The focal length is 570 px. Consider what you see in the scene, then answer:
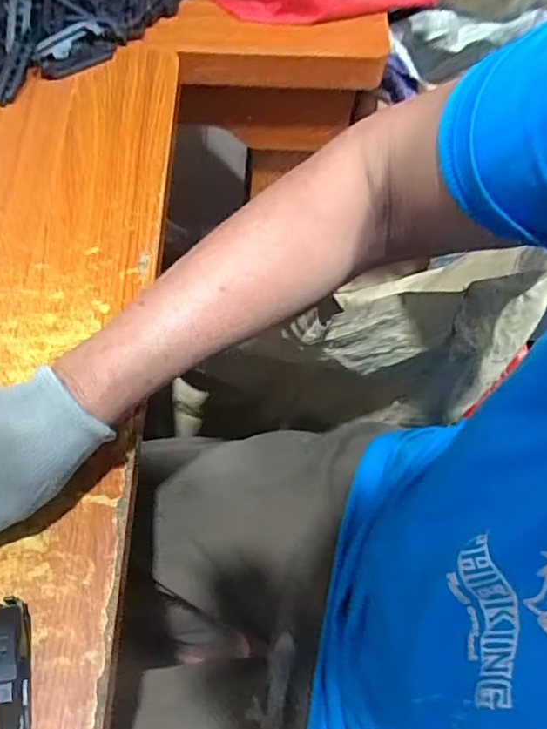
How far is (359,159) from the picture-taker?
346mm

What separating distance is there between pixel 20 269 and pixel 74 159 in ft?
0.41

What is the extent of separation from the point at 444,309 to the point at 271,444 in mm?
170

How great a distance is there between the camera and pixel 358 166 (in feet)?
1.14

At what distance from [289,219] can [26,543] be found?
0.24 meters

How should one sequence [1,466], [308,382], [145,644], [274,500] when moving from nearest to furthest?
[1,466] → [274,500] → [308,382] → [145,644]

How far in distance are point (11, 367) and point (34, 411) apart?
11.9 cm

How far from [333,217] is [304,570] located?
250 millimetres

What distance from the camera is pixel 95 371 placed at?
0.998 ft

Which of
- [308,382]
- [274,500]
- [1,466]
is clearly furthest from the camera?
[308,382]

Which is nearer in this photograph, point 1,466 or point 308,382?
point 1,466

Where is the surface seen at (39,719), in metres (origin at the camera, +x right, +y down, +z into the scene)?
(-0.127, 0.193, 0.262)

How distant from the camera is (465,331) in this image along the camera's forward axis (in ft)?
1.48

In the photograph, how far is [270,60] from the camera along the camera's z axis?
625 millimetres

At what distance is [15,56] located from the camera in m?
0.55

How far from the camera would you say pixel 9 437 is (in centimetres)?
27.6

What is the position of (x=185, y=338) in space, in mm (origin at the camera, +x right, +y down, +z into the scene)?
(-53, -10, 325)

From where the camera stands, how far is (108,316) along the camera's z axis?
1.366 ft

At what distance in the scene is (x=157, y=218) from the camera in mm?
474

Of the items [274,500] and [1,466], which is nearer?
[1,466]

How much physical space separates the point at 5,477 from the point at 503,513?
0.812 ft

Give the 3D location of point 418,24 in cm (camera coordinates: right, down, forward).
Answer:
(14.7, -35.5, 74.2)

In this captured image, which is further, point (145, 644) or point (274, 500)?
point (145, 644)
